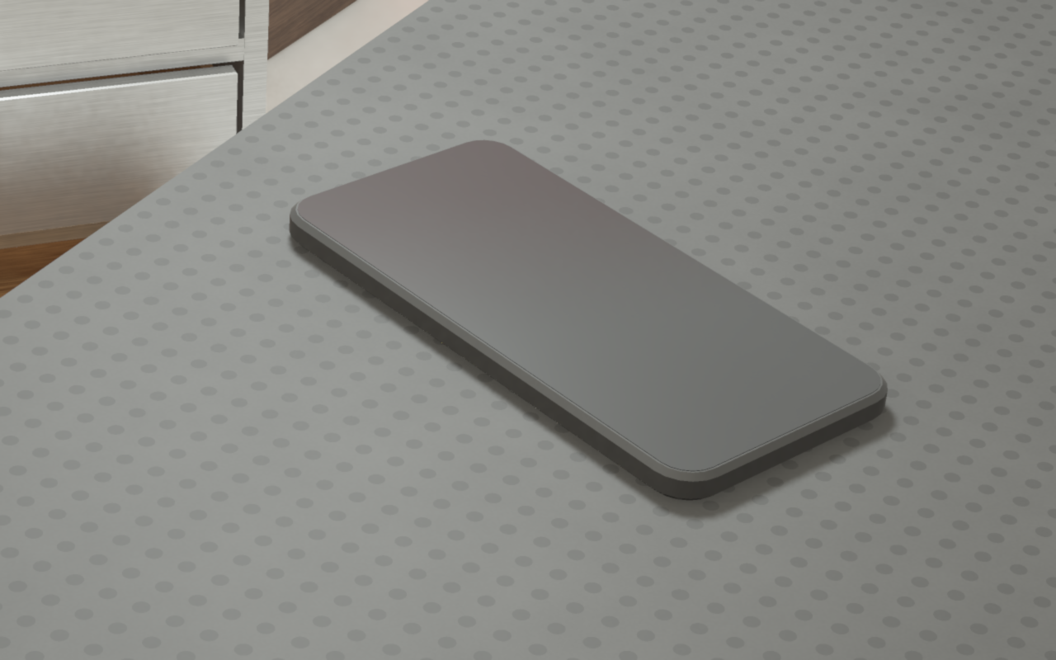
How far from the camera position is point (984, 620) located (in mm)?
628

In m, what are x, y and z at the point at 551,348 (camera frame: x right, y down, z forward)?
(0.006, 0.005, 0.695)

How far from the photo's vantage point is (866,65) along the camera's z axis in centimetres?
86.3

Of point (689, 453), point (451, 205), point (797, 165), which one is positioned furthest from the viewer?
point (797, 165)

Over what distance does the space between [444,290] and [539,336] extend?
0.031 meters

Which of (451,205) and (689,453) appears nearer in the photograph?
(689,453)

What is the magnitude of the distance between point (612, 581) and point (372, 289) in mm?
129

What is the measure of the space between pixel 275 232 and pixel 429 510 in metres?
0.131

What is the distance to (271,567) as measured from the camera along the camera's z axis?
0.624 meters

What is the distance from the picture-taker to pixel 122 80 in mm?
1770

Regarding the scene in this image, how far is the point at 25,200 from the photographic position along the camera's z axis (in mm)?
1781

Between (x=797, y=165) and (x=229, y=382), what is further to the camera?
(x=797, y=165)

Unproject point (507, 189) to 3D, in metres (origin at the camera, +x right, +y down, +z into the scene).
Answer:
(-0.006, -0.038, 0.762)

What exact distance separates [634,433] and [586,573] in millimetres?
48

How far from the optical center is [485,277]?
0.722m

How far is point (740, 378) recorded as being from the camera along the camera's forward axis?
27.17 inches

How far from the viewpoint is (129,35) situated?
1747 mm

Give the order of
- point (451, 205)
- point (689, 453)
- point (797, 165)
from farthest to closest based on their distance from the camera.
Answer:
point (797, 165), point (451, 205), point (689, 453)

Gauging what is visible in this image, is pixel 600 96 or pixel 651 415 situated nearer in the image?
pixel 651 415

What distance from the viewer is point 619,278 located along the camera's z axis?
72.7 cm

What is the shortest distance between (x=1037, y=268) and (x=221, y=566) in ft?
0.855

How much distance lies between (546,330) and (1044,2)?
0.288 metres

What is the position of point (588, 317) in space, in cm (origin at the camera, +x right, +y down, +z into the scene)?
(1.5, -0.3, 70.9)
